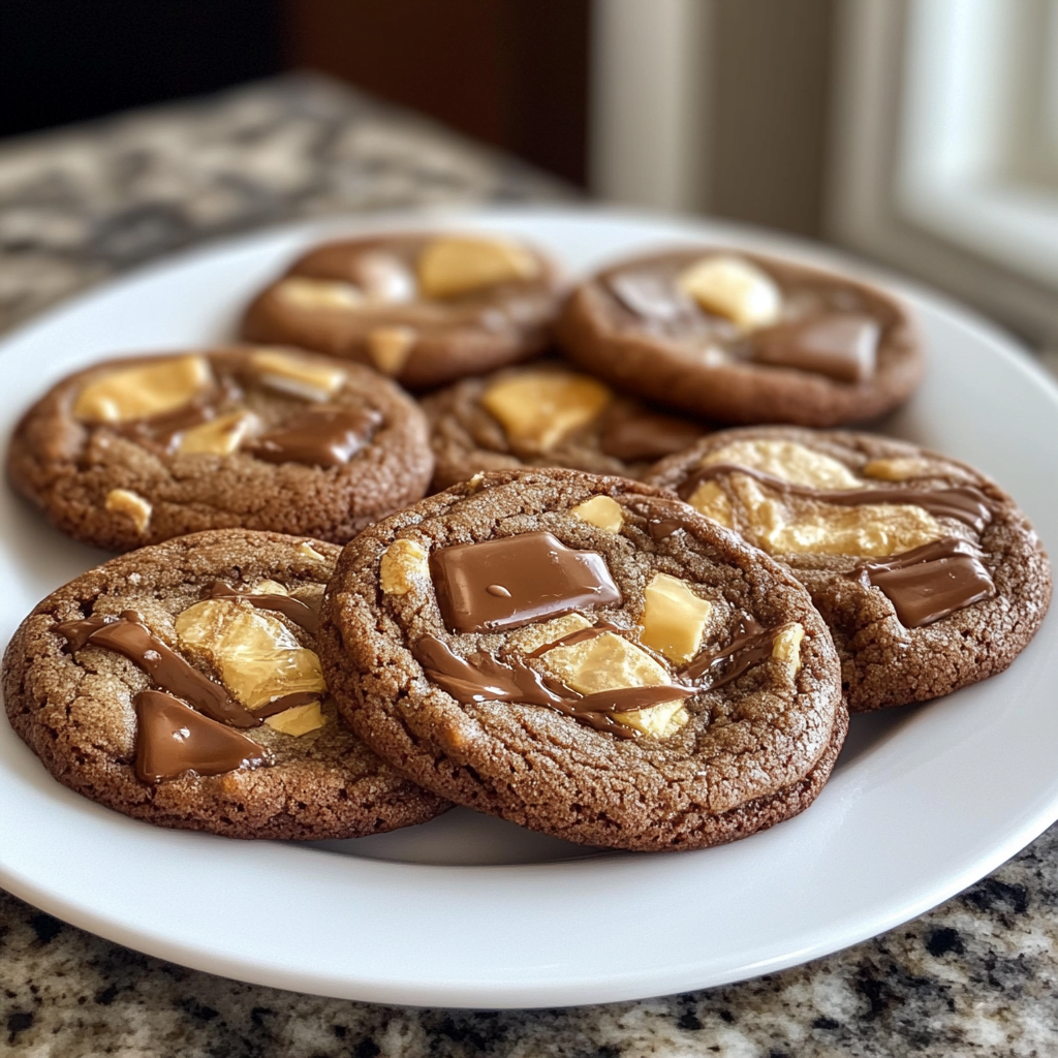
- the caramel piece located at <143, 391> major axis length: 0.028 m
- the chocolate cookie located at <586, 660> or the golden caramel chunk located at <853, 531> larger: the chocolate cookie
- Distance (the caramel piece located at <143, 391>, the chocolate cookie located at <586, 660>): 0.122 m
